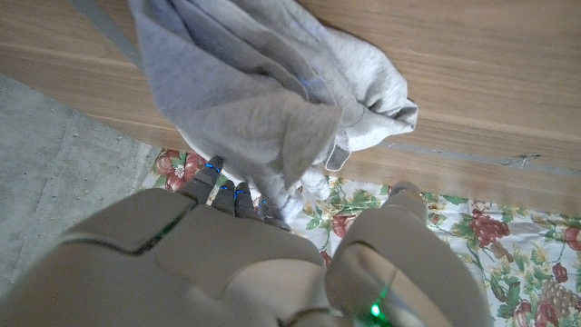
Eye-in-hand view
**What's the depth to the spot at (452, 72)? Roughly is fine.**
Roughly 13 centimetres.

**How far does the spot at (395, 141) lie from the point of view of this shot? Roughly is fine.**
About 25 centimetres.

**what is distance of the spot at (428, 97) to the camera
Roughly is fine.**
16 centimetres or so.

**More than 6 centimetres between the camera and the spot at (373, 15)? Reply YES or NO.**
YES.

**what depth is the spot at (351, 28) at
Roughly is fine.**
Around 12 centimetres.

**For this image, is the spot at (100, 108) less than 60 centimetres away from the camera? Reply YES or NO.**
YES.

